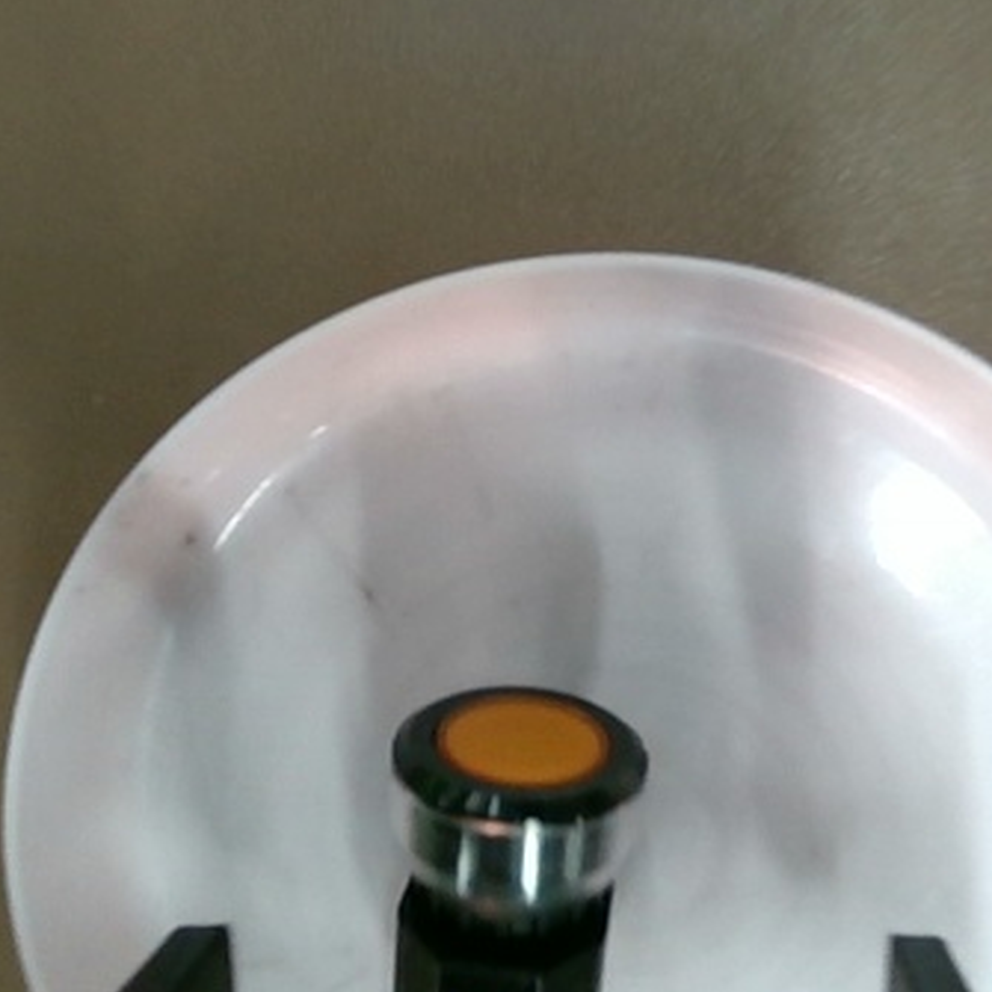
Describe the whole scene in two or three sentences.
A pale, shiny round plate or shallow dish lies on a plain brownish surface. In front of it, near the bottom of the view, is a small black object with a round orange top and a shiny metallic collar. Dark tips, probably the gripper's fingers, show at the bottom edge on either side.
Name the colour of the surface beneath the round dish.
Brown, slightly olive
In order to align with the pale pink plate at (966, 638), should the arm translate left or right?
right
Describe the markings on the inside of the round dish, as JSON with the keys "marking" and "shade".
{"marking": "blurry streaks and smudges", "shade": "grey"}
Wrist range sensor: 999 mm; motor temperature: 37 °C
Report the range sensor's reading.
999 mm
